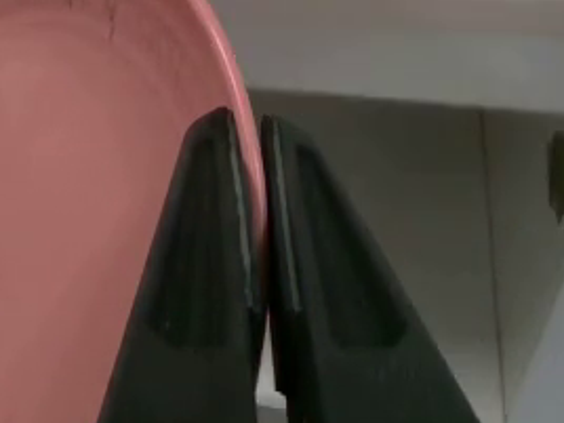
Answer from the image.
Along the camera's viewing axis, point (407,152) is 79.4 cm out.
The camera depth at point (474,255) is 71.4 cm.
The distance between the lens and point (41,137) is 16.7 cm.
Point (51,211) is at a depth of 16.4 cm.
As the crow flies, point (474,255) to point (51,173) is 60.3 cm.
